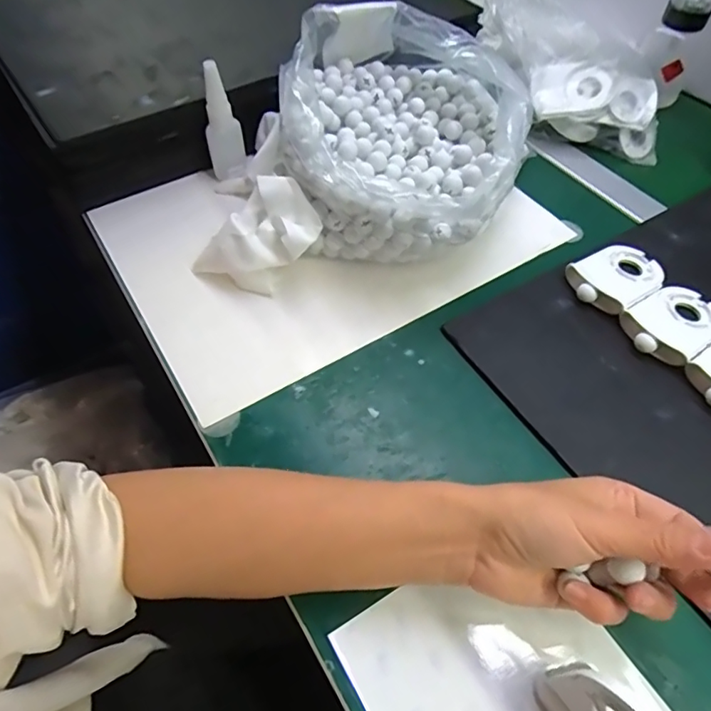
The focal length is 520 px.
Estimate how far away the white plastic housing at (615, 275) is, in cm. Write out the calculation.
Edge pixels: (577, 298), (646, 256)
Actual size ≈ 6.8 cm
Apparent size = sqrt((646 - 577)^2 + (298 - 256)^2) = 81 px
Distance from the camera = focal length * actual size / apparent size = 520 * 6.8 / 81 = 43.7 cm
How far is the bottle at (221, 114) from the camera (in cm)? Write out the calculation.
Edge pixels: (205, 60), (228, 177)
Actual size ≈ 10.9 cm
Apparent size = sqrt((228 - 205)^2 + (177 - 60)^2) = 119 px
Distance from the camera = focal length * actual size / apparent size = 520 * 10.9 / 119 = 47.6 cm
